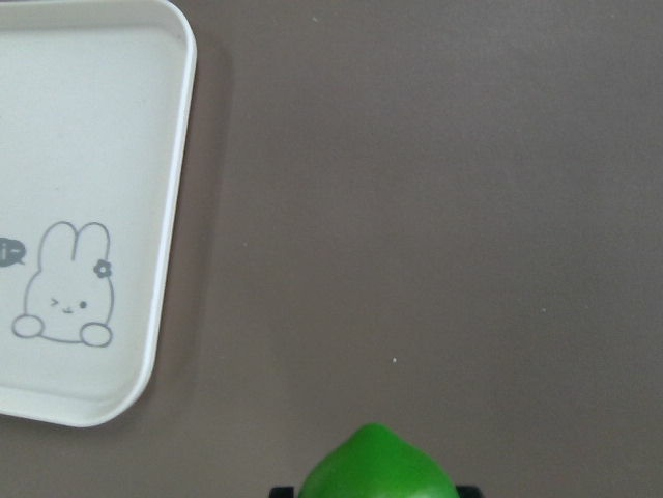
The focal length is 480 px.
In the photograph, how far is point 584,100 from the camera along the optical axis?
21.5 cm

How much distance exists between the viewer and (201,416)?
22.7 centimetres

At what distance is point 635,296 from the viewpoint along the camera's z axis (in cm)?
19.9

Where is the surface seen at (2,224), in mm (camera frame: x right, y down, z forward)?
(-183, -13, 265)

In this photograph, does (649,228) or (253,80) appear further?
(253,80)

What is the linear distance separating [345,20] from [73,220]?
178 mm

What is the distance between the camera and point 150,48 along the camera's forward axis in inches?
10.37

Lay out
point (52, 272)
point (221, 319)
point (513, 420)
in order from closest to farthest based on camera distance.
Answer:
point (513, 420), point (221, 319), point (52, 272)

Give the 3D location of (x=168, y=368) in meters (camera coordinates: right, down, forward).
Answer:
(-0.080, 0.059, 0.234)

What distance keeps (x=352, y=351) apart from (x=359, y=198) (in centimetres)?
7.1

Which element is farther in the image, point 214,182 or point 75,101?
point 75,101

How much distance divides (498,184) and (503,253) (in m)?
0.032

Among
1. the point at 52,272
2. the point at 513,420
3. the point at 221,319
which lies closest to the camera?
the point at 513,420

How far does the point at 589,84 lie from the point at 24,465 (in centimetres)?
32.9

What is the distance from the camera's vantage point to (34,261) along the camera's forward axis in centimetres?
25.7

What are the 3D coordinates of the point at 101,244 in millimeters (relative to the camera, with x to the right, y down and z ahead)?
(-121, -2, 251)

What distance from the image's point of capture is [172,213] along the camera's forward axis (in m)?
0.240

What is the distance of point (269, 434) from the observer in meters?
0.220

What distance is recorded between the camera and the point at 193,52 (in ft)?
0.807

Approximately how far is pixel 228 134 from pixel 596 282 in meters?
0.187

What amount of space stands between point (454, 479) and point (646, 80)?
0.634 ft

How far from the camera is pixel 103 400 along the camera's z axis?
0.774ft

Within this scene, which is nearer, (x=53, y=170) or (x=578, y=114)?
(x=578, y=114)
